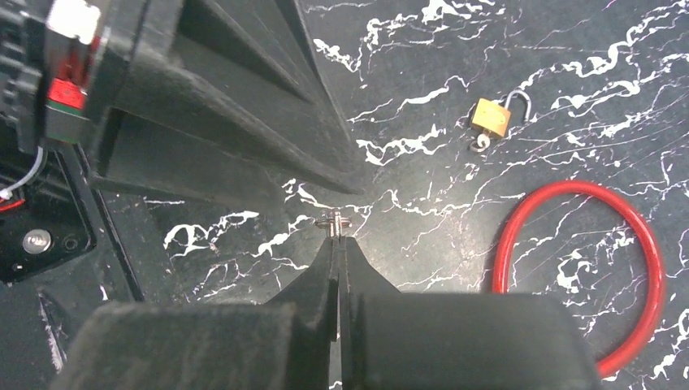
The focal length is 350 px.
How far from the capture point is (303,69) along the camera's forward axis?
0.377 feet

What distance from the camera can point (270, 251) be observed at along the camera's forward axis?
30.9 centimetres

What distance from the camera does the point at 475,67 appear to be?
38.1 centimetres

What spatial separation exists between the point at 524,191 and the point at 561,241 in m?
0.061

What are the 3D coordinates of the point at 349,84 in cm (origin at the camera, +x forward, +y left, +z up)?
(35.6, -0.5, 11.5)

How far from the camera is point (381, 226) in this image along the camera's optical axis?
327 millimetres

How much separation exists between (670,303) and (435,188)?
10.35 inches

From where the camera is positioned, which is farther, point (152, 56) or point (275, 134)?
point (275, 134)

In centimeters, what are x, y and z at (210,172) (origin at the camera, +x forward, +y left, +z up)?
(15.3, 5.9, 1.1)

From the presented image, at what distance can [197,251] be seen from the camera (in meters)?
0.302

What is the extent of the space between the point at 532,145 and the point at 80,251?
1.425 ft

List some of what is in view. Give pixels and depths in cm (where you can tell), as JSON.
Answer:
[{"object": "little brass padlock", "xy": [491, 118], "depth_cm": 35.4}, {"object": "key", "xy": [333, 221]}]

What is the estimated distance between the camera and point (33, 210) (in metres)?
0.291

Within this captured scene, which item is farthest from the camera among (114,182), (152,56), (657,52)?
(657,52)

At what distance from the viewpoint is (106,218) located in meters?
0.306

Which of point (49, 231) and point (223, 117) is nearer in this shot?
point (223, 117)

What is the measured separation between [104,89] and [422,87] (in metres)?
0.336

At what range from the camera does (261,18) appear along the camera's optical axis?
0.104 m
